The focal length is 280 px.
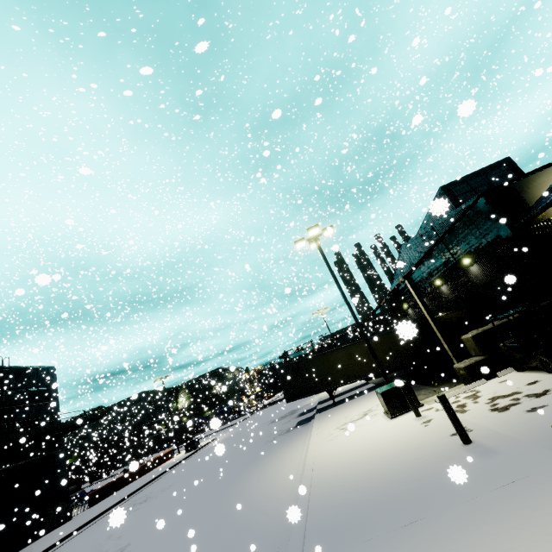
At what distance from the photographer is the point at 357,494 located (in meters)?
6.53

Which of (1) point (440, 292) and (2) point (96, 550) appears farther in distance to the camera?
(1) point (440, 292)

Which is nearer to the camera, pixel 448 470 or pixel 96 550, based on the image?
pixel 448 470

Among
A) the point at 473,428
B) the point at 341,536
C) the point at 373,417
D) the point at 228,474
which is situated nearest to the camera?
the point at 341,536

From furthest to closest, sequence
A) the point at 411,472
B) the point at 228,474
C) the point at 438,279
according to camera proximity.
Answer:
the point at 438,279
the point at 228,474
the point at 411,472

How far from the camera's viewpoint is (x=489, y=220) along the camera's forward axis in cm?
1523

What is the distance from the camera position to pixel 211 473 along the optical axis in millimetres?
17062

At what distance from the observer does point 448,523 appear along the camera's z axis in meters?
4.40

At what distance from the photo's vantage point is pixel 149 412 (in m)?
72.2

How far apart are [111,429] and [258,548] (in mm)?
84660

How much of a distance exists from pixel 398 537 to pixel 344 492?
2592 millimetres

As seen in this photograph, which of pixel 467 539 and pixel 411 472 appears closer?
pixel 467 539

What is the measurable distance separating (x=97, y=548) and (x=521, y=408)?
1717 cm

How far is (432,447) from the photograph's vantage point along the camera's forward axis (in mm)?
7312

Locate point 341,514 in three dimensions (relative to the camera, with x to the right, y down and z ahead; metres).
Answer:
(1.41, 5.17, 5.98)

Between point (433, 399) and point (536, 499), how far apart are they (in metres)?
9.37

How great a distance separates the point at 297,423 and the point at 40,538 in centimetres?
1861

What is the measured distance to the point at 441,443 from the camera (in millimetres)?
7309

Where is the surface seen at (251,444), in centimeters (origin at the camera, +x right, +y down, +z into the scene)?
(-192, 1316, 2155)

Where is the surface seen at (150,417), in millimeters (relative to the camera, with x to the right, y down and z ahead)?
(-32681, 36724, 71875)

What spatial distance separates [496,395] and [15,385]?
4008 centimetres

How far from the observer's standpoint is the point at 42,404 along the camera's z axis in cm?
3033

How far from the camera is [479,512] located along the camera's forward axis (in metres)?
4.37
